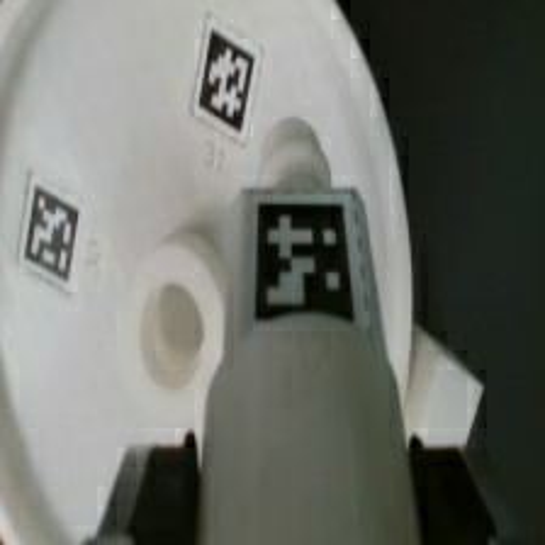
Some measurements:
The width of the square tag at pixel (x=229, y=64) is 2.7 centimeters.
